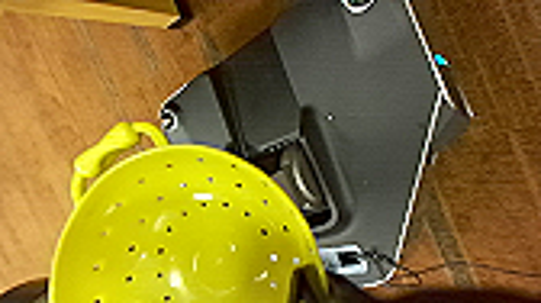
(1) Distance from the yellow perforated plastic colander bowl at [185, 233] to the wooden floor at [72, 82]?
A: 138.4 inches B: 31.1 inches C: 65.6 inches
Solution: C
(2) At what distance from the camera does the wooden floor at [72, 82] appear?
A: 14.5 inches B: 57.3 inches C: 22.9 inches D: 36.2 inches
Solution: B
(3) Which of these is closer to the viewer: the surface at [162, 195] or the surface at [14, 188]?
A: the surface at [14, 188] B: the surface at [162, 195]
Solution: B
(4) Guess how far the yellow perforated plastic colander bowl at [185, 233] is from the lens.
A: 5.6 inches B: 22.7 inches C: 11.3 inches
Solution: A
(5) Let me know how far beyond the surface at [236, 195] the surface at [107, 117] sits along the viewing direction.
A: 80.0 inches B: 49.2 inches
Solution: B
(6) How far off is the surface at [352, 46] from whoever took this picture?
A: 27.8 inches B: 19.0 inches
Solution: B
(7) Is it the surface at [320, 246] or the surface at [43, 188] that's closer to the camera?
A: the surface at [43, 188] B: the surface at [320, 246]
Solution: B
